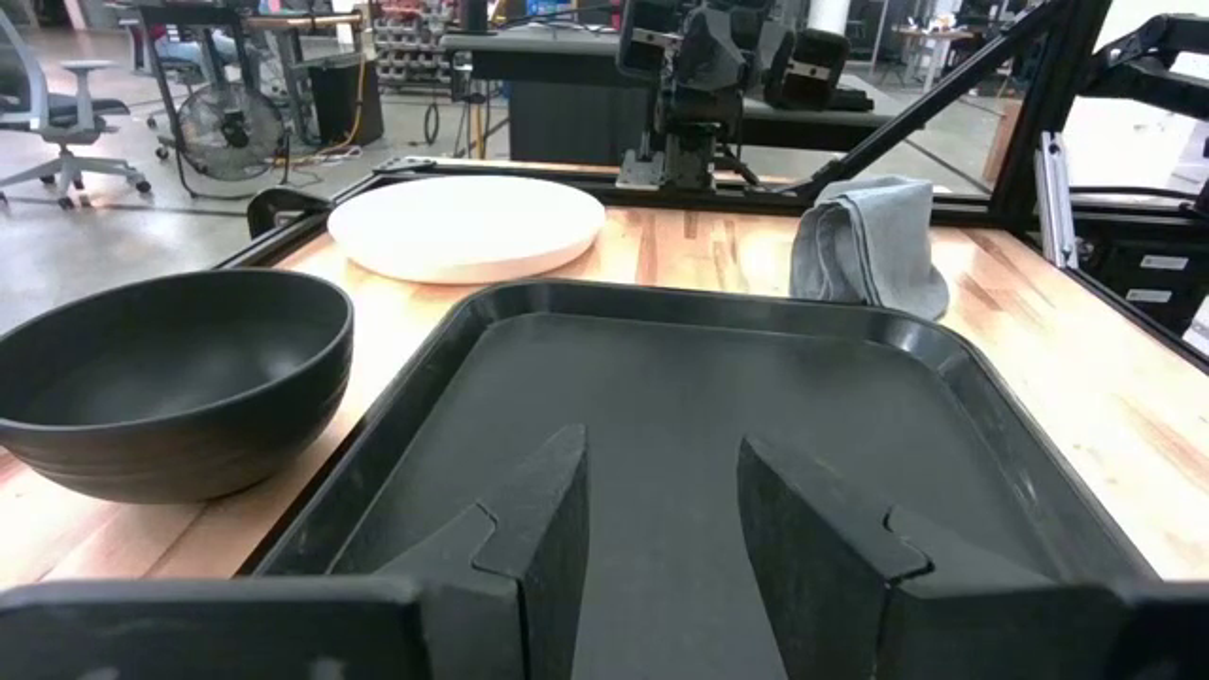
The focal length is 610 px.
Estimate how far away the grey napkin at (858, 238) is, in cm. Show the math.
True size ~ 10.6 cm
Opposite edges: (800, 229), (930, 250)
Size in the image = sqrt((930 - 800)**2 + (250 - 229)**2) = 132 px
Depth = focal length * true size / size in the image = 610 * 10.6 / 132 = 49.0 cm
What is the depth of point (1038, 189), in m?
0.647
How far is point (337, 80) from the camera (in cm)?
387.0
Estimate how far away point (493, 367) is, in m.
0.398
